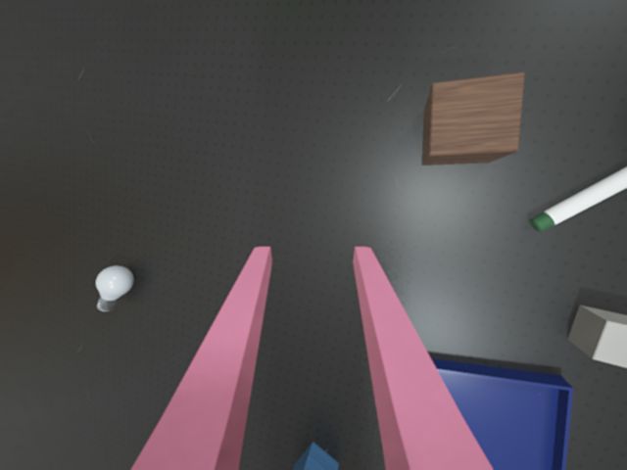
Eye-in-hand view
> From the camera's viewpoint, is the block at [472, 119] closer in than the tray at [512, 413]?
Yep
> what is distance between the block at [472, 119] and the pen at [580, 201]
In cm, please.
9.7
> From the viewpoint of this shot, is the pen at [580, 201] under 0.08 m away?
Nope
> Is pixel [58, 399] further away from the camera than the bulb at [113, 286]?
Yep
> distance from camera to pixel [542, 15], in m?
0.178
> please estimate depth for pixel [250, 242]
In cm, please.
26.3
